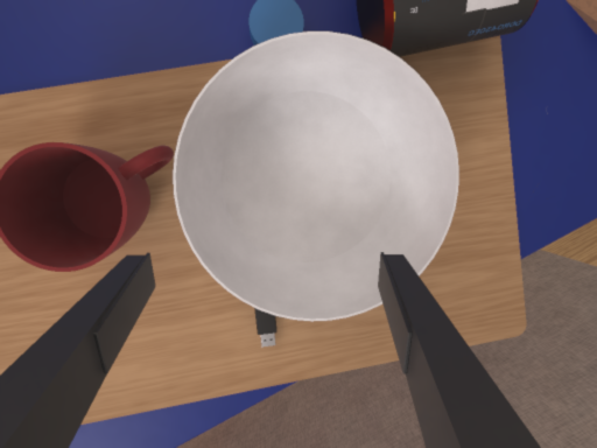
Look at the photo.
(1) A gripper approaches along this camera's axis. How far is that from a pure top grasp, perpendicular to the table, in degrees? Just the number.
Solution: 9
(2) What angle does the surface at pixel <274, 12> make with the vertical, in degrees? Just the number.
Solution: 90
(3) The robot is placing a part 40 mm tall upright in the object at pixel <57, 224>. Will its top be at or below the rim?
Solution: yep
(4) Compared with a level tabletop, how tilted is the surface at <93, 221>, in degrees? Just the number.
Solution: 0
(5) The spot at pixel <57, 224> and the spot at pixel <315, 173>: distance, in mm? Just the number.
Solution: 202
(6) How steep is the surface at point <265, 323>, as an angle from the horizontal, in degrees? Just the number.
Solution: 0
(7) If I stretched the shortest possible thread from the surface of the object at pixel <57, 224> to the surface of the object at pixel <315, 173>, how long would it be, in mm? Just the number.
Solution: 11
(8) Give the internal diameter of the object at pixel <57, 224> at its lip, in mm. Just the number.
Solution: 75
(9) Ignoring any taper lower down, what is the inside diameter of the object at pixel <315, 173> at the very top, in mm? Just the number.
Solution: 183
